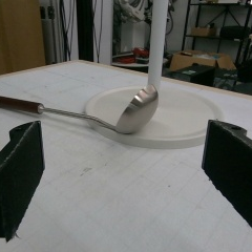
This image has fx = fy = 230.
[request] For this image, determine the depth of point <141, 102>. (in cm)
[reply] 25.7 centimeters.
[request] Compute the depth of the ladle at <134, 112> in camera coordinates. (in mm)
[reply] 259 millimeters.
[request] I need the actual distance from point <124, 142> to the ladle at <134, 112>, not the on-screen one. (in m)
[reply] 0.045 meters.
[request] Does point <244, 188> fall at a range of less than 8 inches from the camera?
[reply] Yes.
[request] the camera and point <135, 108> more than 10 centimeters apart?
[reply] Yes.
